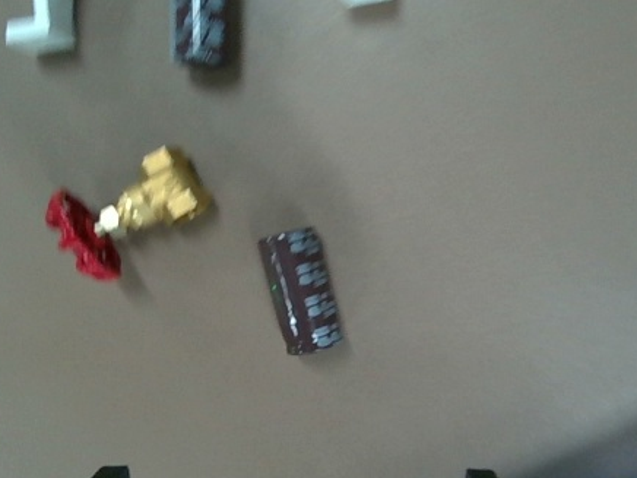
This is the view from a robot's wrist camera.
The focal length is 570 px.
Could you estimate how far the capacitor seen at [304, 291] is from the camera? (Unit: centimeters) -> 27.8 centimetres
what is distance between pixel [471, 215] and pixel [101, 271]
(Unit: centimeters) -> 18.9 centimetres
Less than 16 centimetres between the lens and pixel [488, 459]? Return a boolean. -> false
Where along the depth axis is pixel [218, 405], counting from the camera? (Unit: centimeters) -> 31.9 centimetres
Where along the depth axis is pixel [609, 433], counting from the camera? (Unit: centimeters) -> 28.3 centimetres
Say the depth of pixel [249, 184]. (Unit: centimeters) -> 30.7 centimetres
